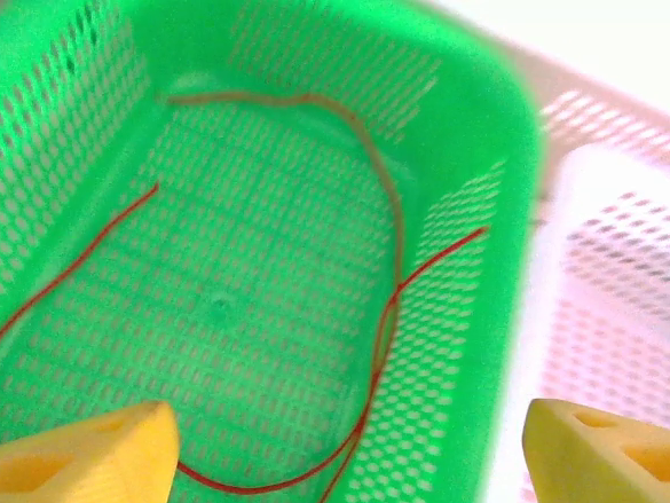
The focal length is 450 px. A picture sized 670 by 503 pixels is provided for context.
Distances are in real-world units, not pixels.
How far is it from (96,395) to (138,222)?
0.101 meters

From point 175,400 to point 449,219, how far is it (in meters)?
0.191

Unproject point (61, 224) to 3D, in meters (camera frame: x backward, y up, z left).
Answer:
(-0.256, 0.016, 0.155)

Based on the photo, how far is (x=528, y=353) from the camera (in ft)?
0.628

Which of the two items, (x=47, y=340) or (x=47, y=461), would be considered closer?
(x=47, y=461)

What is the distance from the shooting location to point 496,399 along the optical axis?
183mm

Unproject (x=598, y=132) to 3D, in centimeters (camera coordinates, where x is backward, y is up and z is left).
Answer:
(-30.8, 8.3, -18.3)

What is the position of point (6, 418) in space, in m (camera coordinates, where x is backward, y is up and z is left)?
(-0.226, -0.084, 0.165)

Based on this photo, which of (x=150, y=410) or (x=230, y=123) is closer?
(x=150, y=410)

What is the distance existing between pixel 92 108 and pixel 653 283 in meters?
0.378

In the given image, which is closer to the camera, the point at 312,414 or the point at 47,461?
the point at 47,461

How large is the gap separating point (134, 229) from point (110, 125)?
0.065 metres

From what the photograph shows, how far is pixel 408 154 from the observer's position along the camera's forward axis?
0.320 m

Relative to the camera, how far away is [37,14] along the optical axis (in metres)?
0.203

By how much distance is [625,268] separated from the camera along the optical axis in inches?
12.04

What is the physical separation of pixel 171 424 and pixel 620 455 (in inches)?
3.23

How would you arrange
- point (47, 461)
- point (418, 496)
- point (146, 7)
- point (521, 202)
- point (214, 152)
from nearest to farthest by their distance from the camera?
point (47, 461) < point (418, 496) < point (521, 202) < point (146, 7) < point (214, 152)

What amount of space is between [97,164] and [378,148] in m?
0.183

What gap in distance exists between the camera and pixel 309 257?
292 millimetres

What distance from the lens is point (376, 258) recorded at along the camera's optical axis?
0.992ft

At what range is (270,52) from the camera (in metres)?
0.297

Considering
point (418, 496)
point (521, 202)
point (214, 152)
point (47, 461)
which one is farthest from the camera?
point (214, 152)

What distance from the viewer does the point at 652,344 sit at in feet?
1.072
